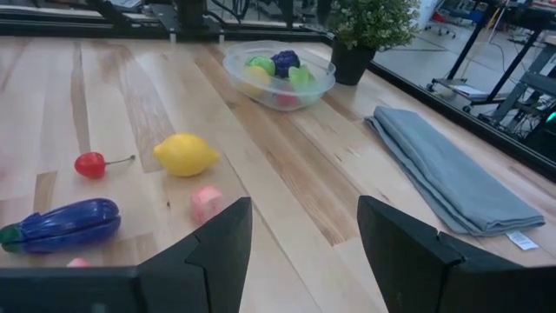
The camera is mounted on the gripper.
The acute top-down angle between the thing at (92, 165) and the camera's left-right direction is 12°.
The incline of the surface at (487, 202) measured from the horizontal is 2°.
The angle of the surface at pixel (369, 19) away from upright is 13°.
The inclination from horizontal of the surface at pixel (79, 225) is 45°.
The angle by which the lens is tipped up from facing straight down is 53°.
